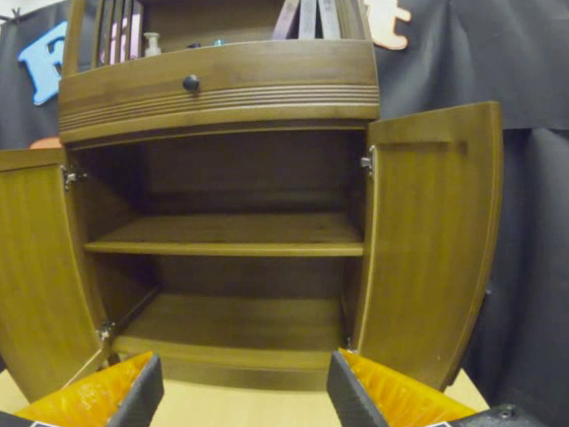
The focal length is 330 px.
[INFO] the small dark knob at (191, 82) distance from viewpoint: 17.6 in.
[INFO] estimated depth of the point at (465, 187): 9.5 in.
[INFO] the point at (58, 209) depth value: 19.0 in.
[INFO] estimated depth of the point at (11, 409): 15.8 in.
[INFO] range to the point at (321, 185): 33.7 in.
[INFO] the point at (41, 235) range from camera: 17.2 in.
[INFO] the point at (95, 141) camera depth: 18.9 in.
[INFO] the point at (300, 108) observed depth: 18.1 in.
